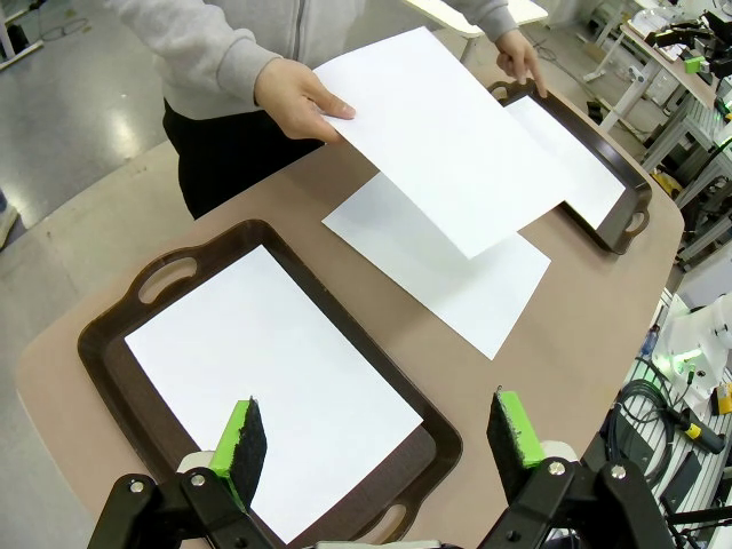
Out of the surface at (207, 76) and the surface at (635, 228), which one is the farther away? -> the surface at (635, 228)
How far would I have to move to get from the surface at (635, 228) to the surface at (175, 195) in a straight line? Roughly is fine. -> 1575 mm
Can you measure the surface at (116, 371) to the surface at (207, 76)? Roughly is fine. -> 360 mm
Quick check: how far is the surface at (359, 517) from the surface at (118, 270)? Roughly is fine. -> 1361 mm
